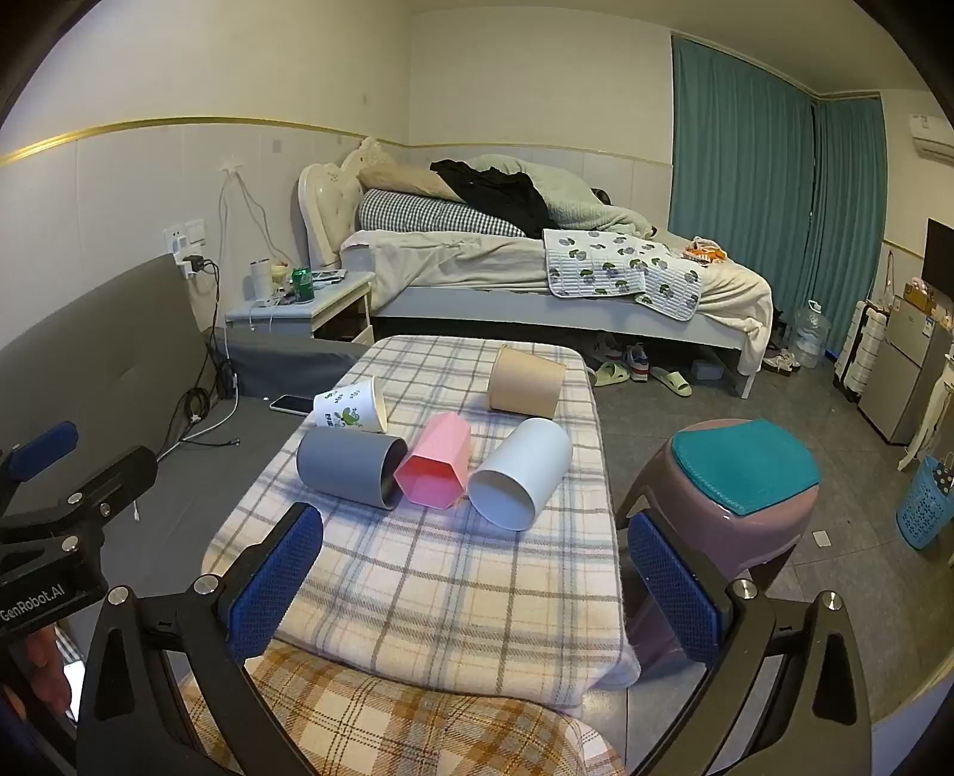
> Turning the picture a quarter turn counterclockwise, is the tan cup seen at [524, 384] then below or above the white cup seen at [356, 405]?
above
> If you walked around to the far side and faced the camera, would the tan cup seen at [524, 384] be on your right or left relative to the white cup seen at [356, 405]?
left
> Suppose the robot wants the teal cushion seen at [753, 464] to leave its view as fast as possible. Should it rotate the camera right or left?
left
